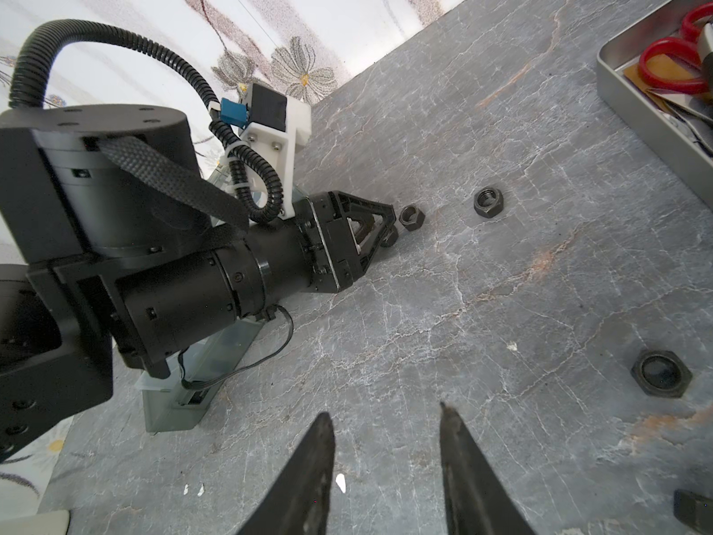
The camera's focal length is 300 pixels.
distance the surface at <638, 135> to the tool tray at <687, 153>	4.7 cm
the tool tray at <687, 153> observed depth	14.7 cm
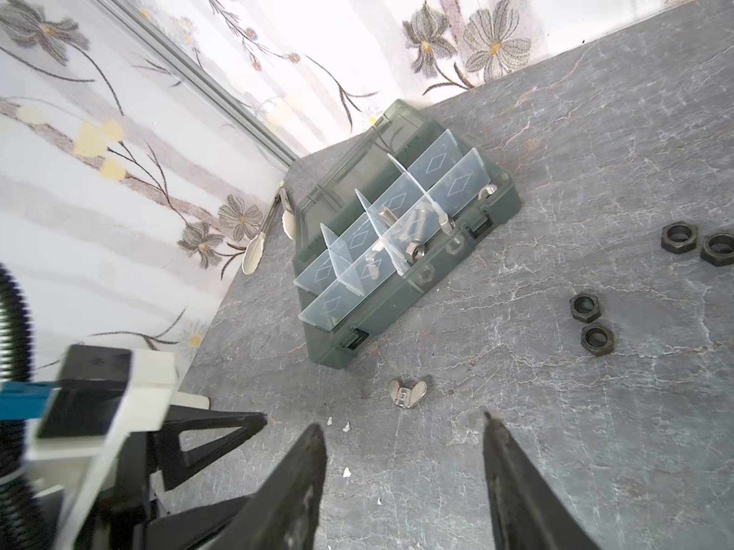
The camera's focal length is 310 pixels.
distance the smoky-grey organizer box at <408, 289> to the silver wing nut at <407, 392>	10.1 cm
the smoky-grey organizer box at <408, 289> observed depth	34.8 cm
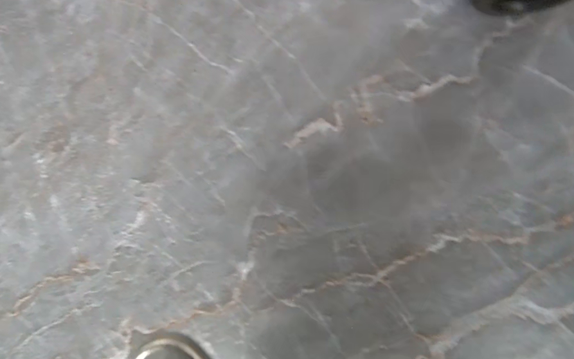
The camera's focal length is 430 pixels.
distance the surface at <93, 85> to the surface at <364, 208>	9.4 cm
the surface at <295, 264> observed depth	12.7 cm
